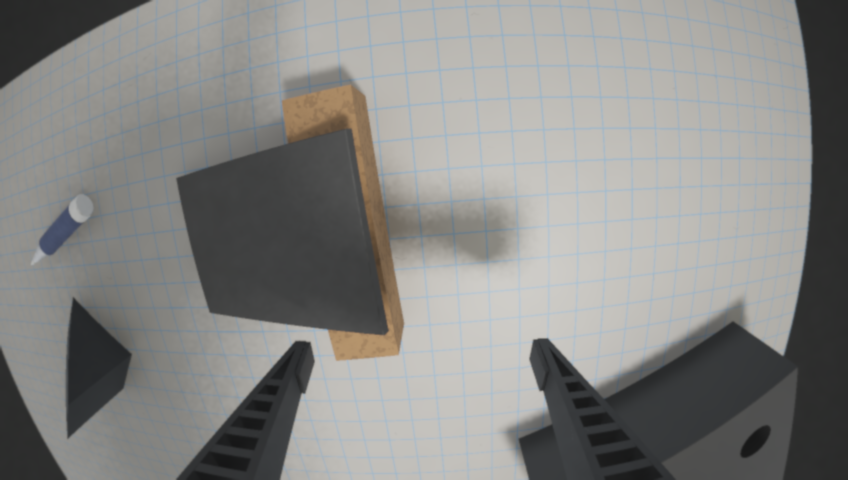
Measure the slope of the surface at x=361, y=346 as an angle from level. around 0°
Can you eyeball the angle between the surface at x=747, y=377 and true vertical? around 0°
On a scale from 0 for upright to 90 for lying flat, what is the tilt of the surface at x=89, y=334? around 0°
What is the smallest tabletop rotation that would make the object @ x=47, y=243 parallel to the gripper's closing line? around 25°
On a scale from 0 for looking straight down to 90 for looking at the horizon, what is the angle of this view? around 13°
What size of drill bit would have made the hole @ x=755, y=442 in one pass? around 28 millimetres
